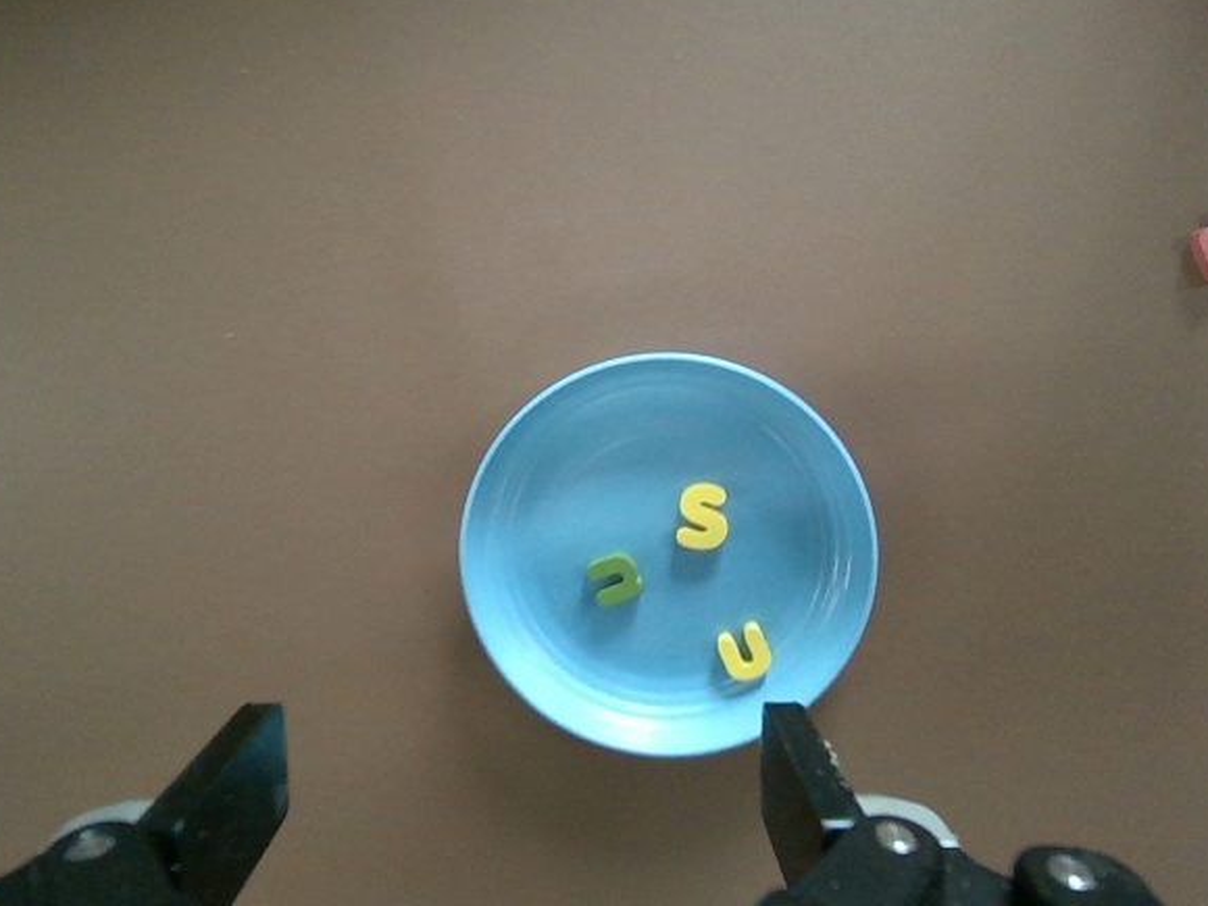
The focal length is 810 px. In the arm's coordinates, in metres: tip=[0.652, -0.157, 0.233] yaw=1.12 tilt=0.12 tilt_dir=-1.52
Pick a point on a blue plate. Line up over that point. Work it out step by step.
Blue plate: at (582, 480)
Spot straight below the gripper: (606, 472)
Gap right in the image ≈ -0.013 m
Gap up in the image ≈ -0.004 m
Image right, in the arm's axes = (cos(yaw), sin(yaw)) = (cos(1.12), sin(1.12)) = (0.436, 0.900)
Image up, in the arm's axes = (-sin(yaw), cos(yaw)) = (-0.900, 0.436)
Move = gap right × image right + gap up × image up = -0.013 × (0.436, 0.900) + (-0.004) × (-0.900, 0.436) = (-0.002, -0.013) m
Target = tip + move = (0.652, -0.157) + (-0.002, -0.013) = (0.650, -0.170) m
Length of the move = √((-0.002)² + (-0.013)²) = 0.013 m
Lined up to begin with (within 0.02 m)? 0.013 < 0.02, so yes
